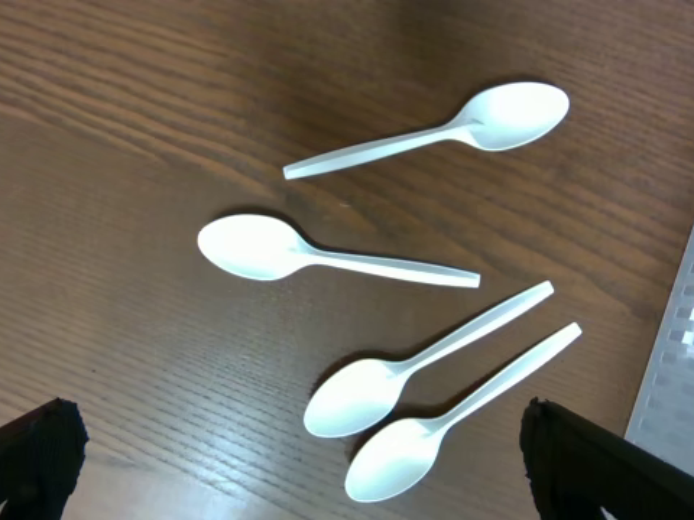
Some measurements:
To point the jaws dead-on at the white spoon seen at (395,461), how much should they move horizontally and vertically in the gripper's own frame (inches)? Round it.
The sideways and vertical offset from the gripper's axis to the white spoon seen at (395,461) is 2 inches right and 6 inches down.

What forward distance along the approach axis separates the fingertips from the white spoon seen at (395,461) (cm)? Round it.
The forward offset of the white spoon seen at (395,461) from the gripper's fingertips along the approach axis is 13 centimeters.

